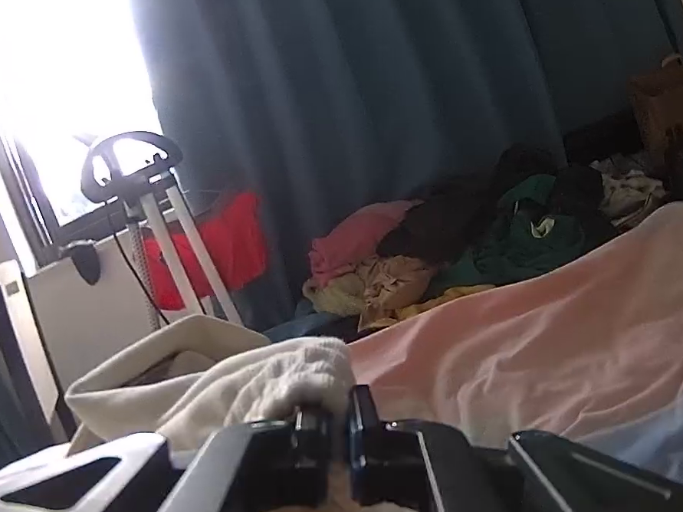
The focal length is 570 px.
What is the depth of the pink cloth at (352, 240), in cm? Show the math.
Real span ≈ 34.3 cm
Endpoints: (311, 269), (412, 200)
Span in pixels = √((412 − 311)² + (269 − 200)²) = 122 px
Distance = focal length × real span ÷ span in pixels = 570 × 34.3 ÷ 122 = 160.3 cm
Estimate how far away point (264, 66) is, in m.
1.612
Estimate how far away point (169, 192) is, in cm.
131.2
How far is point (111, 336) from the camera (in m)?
1.871
